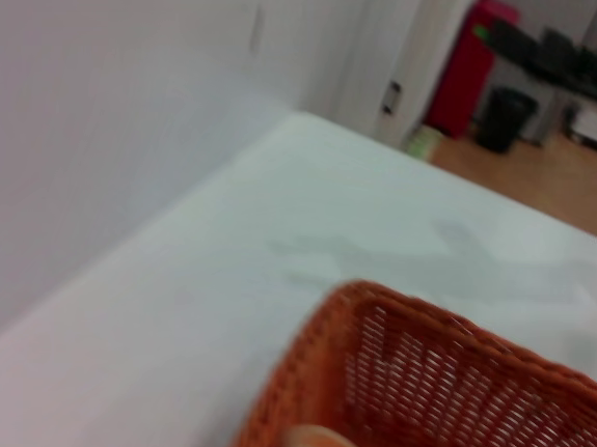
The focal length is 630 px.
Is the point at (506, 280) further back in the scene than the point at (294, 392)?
Yes
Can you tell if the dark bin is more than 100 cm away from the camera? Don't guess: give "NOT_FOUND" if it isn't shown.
Yes
